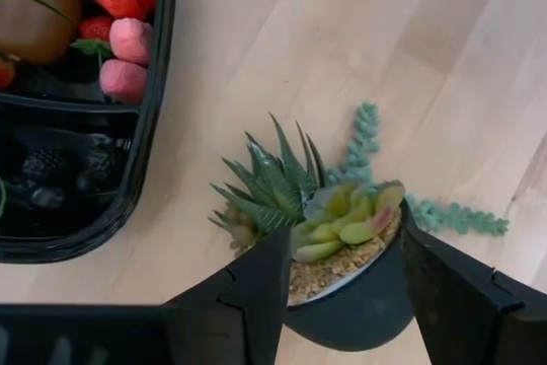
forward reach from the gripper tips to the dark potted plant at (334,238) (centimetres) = 4.3
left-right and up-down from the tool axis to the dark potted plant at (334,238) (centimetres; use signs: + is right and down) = (0.3, 2.2)
